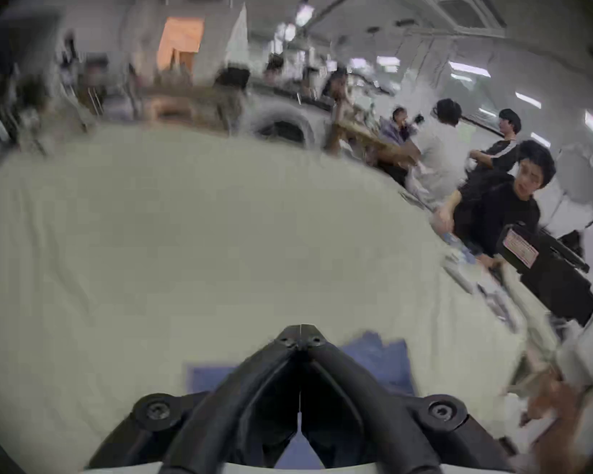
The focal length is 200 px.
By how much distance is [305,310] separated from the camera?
0.841ft

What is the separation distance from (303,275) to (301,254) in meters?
0.047

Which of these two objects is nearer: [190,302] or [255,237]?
[190,302]

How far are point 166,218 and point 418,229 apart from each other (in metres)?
0.700

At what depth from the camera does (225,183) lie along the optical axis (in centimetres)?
45.0

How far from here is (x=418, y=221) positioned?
67.0 centimetres

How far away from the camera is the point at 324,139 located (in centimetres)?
130.7

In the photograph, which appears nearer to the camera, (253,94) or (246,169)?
(246,169)

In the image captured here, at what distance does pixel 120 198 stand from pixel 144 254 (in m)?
0.172

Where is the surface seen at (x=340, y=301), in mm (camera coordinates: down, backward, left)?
(94, -284, -64)

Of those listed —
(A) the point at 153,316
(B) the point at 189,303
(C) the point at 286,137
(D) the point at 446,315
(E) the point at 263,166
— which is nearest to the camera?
(A) the point at 153,316

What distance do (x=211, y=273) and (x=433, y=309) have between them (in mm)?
391

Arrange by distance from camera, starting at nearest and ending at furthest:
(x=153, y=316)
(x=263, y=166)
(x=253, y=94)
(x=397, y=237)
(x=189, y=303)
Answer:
(x=153, y=316), (x=189, y=303), (x=397, y=237), (x=263, y=166), (x=253, y=94)

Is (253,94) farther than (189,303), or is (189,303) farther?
(253,94)

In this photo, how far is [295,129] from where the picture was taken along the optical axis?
123.9 cm

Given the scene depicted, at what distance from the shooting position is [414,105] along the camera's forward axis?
185.08 inches

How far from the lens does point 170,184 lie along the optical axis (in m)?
0.378

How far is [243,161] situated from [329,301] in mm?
498

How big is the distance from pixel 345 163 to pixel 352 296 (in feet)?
2.746

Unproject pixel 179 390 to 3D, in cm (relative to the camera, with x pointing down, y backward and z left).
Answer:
(14.4, -13.6, 11.0)

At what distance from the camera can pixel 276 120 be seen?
1.163 meters

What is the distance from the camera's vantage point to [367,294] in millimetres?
310

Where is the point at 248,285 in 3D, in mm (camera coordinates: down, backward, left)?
(64, -260, 63)
